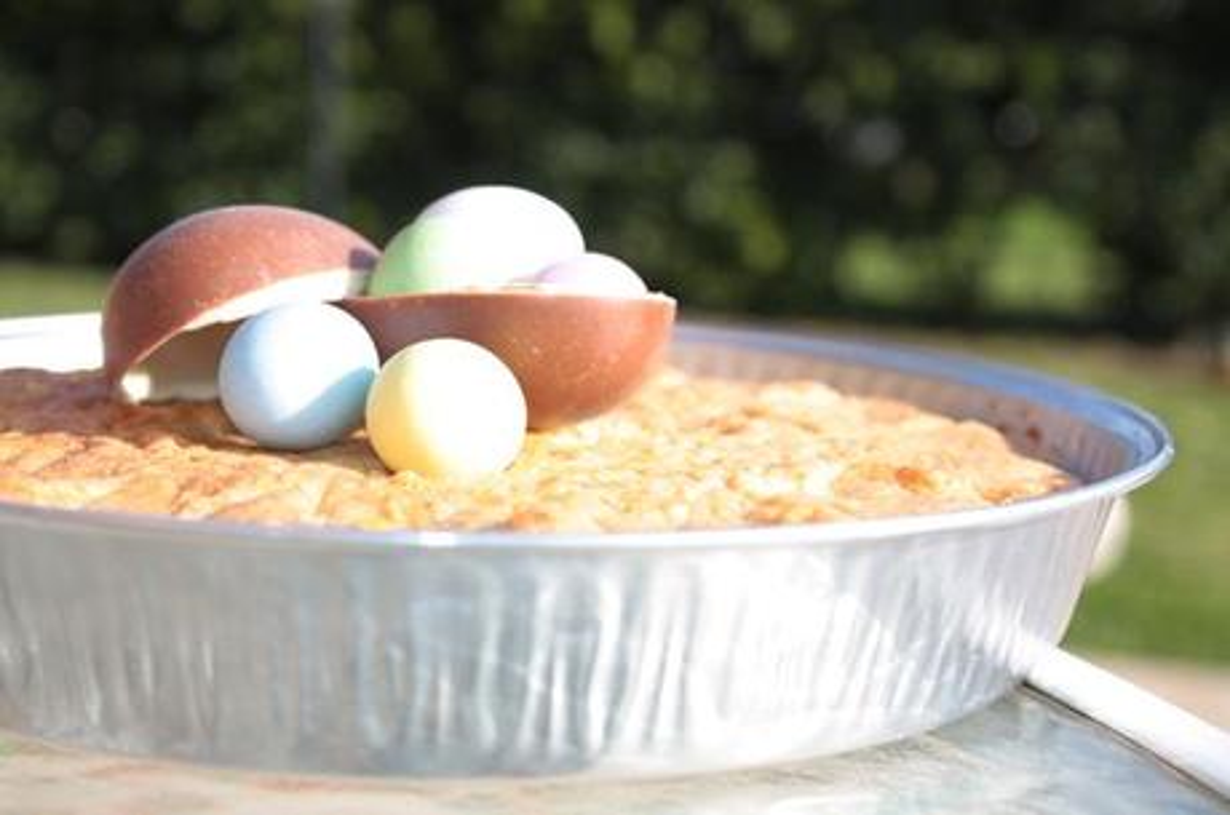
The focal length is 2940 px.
Query: distance from the brown eggshell half at (538, 340) to the pink egg at (592, 276)?
Result: 2.1 cm
Query: Estimate depth: the brown eggshell half at (538, 340).
Result: 53.4 cm
Query: If you stretched a string from the speckled egg at (477, 241) straight to the blue egg at (298, 375), how long would it be?
Result: 5.3 cm
Query: What's the depth of the pink egg at (592, 276) in this frame?
Result: 54.8 cm
